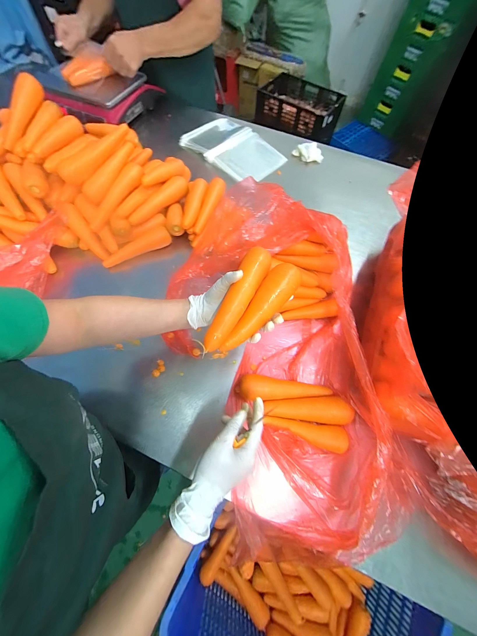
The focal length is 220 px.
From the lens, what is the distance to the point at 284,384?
1.454ft

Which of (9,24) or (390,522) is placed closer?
(390,522)

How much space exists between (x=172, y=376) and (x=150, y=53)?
40.23 inches

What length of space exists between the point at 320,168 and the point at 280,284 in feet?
2.26

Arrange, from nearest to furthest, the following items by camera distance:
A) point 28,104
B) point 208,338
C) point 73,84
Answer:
point 208,338 < point 28,104 < point 73,84

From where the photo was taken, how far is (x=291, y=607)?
58.3 centimetres

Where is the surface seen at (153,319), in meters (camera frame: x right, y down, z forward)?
(-0.141, 0.002, 0.361)

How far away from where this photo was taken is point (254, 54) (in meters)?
1.90

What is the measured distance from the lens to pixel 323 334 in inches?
19.11

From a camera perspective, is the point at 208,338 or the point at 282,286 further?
the point at 282,286

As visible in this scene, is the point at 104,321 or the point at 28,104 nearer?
the point at 104,321

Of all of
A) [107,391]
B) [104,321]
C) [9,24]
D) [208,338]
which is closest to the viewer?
[208,338]

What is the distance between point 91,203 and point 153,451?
0.58 metres

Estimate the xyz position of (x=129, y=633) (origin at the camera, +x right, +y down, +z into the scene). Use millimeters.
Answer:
(-109, 314, 217)

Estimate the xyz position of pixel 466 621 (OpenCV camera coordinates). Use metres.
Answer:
(0.335, 0.446, 0.321)

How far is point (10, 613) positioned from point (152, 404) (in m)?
0.30

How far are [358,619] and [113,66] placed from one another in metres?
1.76

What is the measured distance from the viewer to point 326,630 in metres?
0.56

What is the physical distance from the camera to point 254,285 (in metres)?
0.35

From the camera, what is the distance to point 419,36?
4.915 feet

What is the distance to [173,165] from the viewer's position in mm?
600

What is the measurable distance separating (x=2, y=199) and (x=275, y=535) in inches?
37.76

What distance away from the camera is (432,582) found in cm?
34.3
